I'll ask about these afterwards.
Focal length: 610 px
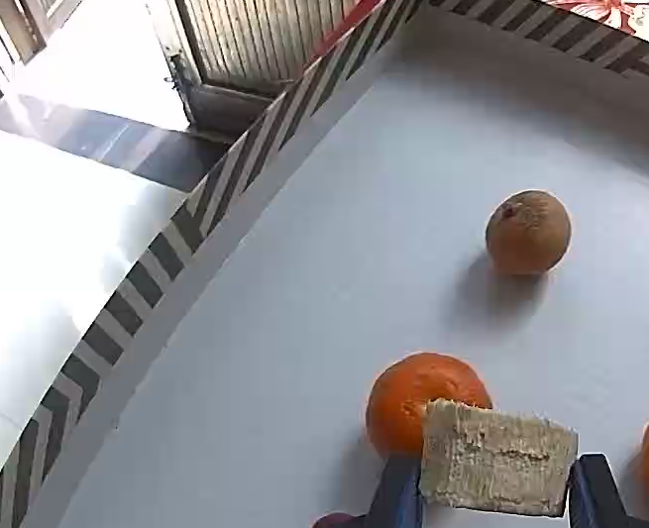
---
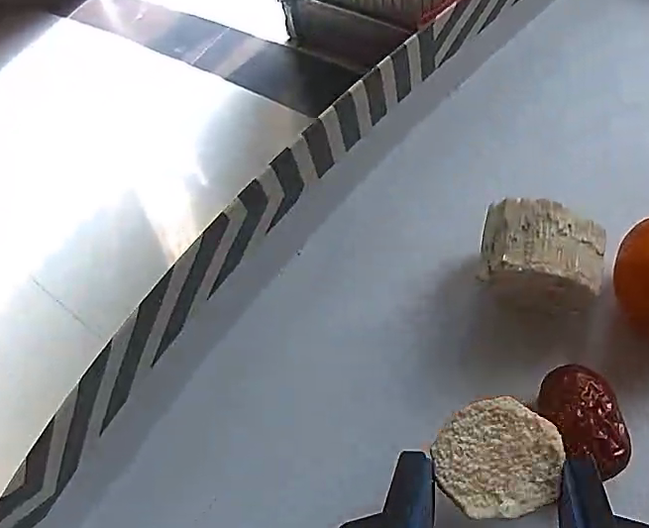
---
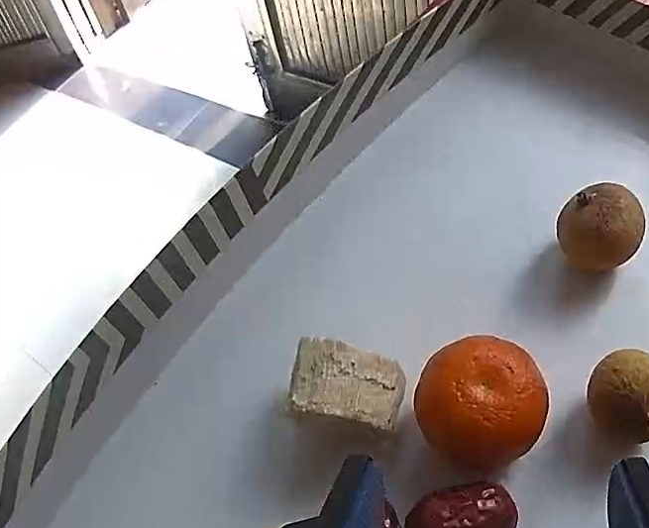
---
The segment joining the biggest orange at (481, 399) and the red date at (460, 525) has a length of 3 centimetres.
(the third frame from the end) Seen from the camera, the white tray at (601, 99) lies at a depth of 23 centimetres.
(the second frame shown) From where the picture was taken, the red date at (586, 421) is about 12 centimetres away.
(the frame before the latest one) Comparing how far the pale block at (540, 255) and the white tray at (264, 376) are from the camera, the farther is the white tray.
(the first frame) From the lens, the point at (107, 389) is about 18 centimetres away.
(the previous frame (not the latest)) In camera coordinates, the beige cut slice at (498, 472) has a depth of 11 centimetres.
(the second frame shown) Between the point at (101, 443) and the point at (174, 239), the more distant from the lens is the point at (174, 239).
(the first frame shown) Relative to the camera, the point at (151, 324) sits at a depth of 19 centimetres.
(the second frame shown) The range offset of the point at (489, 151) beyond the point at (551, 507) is 5 centimetres.
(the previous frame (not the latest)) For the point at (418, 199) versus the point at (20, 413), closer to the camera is the point at (418, 199).
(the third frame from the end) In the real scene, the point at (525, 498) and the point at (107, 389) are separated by 13 centimetres, point to point.
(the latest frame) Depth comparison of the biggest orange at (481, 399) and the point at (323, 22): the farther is the point at (323, 22).
